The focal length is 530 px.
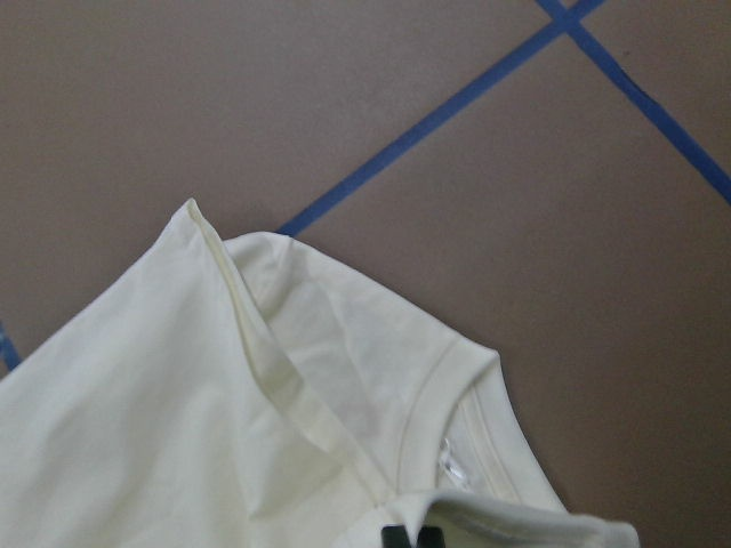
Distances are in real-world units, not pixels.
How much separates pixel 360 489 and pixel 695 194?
238 mm

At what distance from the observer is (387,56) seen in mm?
327

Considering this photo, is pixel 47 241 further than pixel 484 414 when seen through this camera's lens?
Yes

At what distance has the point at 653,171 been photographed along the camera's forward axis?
0.943 feet

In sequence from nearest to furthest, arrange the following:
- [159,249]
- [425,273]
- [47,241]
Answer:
1. [425,273]
2. [159,249]
3. [47,241]

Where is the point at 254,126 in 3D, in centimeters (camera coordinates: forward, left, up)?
(33.4, 7.1, 9.3)

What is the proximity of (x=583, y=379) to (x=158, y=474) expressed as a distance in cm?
24.0

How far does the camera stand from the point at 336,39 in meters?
0.34

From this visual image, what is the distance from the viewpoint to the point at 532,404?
277mm

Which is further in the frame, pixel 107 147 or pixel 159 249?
pixel 107 147

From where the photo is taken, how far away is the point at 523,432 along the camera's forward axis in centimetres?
27.6

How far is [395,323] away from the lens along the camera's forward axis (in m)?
0.29

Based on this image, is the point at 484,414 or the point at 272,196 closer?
the point at 484,414

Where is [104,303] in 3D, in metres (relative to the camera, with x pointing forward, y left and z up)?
(0.324, 0.161, -0.019)

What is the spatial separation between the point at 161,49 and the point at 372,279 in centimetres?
21.6

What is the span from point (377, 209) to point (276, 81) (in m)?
0.11

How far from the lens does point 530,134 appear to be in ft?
0.99

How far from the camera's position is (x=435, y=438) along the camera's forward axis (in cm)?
27.9

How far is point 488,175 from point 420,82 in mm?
72

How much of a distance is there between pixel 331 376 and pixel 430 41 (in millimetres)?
210

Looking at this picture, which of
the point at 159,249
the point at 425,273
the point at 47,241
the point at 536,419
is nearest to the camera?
the point at 536,419

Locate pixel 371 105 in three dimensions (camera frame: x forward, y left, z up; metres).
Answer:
(0.323, -0.003, 0.102)

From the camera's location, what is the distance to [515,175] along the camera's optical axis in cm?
30.0
